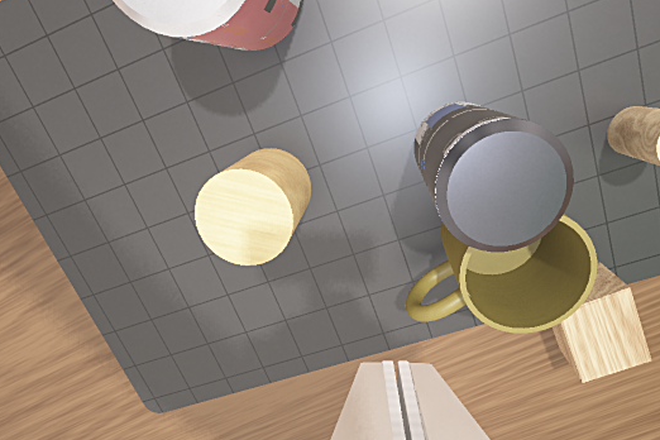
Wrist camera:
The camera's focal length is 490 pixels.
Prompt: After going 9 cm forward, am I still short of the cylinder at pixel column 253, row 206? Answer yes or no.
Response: Yes.

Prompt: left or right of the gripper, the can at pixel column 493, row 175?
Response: Right.

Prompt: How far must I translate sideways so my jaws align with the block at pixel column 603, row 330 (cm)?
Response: 15.1 cm to the right.

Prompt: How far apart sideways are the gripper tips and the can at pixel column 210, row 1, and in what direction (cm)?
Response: 6.1 cm to the left.

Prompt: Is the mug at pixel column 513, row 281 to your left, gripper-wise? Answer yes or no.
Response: No.

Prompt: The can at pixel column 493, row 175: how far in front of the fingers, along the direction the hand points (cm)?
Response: Approximately 10.6 cm.

